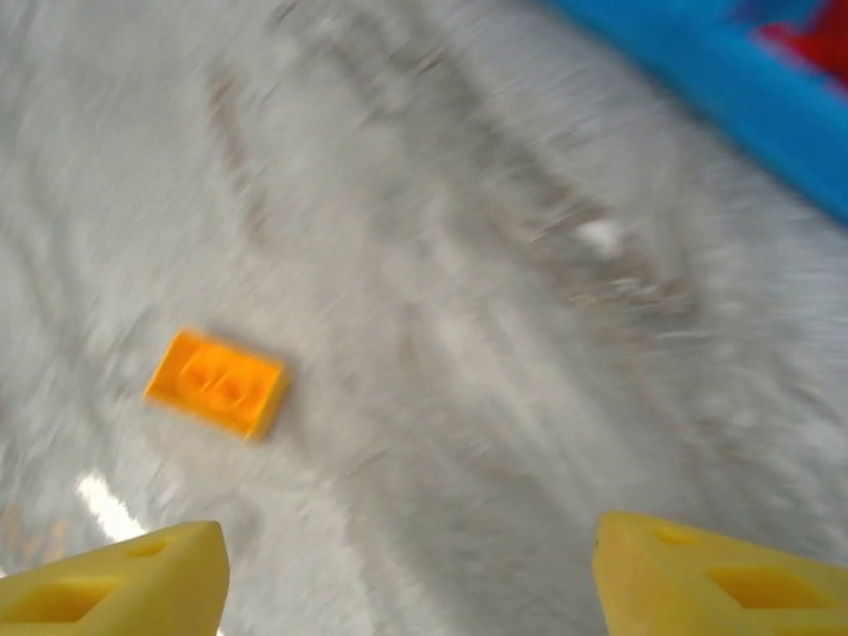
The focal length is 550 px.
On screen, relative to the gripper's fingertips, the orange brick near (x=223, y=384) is higher.
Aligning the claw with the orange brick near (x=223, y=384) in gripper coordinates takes 7.3 centimetres to the left and 3.9 centimetres down.
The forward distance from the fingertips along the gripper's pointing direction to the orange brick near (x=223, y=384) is 12.0 centimetres.
